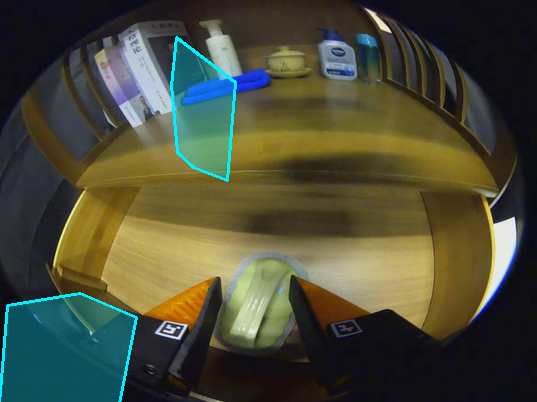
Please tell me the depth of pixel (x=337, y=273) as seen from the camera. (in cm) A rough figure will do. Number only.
16

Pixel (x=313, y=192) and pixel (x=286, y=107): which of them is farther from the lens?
pixel (x=313, y=192)

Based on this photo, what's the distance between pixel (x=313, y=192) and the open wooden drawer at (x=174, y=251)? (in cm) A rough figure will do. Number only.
19

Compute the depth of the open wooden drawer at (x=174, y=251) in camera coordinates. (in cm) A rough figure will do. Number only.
20

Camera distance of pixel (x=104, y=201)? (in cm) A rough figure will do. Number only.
21

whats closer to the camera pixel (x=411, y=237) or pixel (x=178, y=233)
pixel (x=411, y=237)

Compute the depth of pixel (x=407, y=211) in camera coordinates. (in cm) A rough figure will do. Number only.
18

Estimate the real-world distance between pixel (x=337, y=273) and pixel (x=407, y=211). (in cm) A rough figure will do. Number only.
13

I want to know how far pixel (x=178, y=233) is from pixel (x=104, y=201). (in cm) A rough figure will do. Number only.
16

